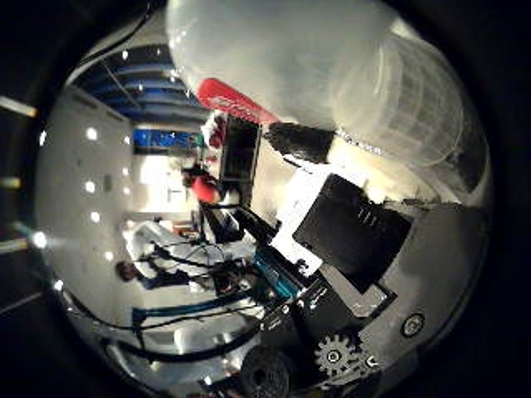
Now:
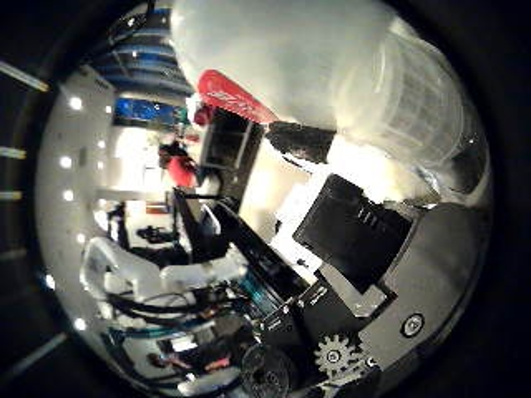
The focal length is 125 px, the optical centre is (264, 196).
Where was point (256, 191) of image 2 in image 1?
[259, 187]
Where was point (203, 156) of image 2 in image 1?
[221, 172]
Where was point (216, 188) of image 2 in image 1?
[236, 199]
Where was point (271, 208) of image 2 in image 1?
[269, 196]
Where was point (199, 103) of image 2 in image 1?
[212, 129]
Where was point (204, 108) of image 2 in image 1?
[217, 133]
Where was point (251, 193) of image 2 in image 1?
[256, 190]
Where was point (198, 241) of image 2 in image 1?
[221, 234]
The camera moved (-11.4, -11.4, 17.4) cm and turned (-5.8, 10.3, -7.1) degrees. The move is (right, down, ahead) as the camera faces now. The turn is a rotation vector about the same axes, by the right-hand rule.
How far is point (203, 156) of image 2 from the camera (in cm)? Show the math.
Match in image 1: (221, 172)
Lens distortion: too large to triangulate
Depth by eye ≈ 117.3 cm
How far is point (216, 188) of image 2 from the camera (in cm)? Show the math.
Match in image 1: (236, 199)
Lens distortion: small
Without the rotation = (236, 199) rotated by (5.8, -10.3, 7.1) degrees = (212, 181)
Disparity in y = 181 - 188 = -7 px, too small to triangulate
Depth by eye ≈ 198.5 cm
